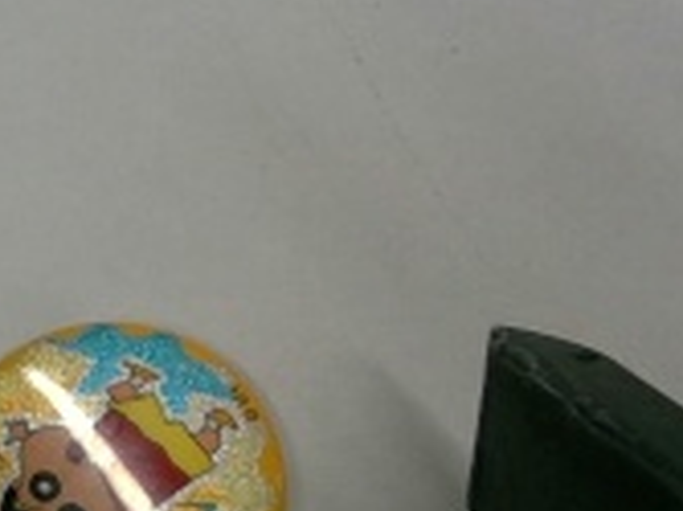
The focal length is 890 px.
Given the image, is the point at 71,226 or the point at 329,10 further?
the point at 329,10

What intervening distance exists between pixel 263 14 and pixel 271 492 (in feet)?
0.27

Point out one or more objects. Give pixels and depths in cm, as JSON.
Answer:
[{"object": "round cartoon badge", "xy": [120, 492], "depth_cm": 10.6}]

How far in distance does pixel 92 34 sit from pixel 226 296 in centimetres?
5.4

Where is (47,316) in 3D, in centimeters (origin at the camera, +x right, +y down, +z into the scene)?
(-4.2, 0.9, 12.1)

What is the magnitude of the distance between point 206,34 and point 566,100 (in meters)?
0.06

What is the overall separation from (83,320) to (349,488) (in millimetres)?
43

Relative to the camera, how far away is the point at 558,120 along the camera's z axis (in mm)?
151

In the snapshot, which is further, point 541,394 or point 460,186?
point 460,186

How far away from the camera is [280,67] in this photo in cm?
15.0

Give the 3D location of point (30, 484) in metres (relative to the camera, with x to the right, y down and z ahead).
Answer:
(-0.038, 0.029, 0.104)

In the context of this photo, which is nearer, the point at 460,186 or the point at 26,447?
the point at 26,447

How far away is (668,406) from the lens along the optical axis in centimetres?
8.0

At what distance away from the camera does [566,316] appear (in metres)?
0.13

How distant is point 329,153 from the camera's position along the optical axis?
0.14 m

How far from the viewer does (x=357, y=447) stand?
0.390ft

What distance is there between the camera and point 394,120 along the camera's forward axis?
0.483 ft

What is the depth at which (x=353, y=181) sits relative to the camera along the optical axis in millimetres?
140
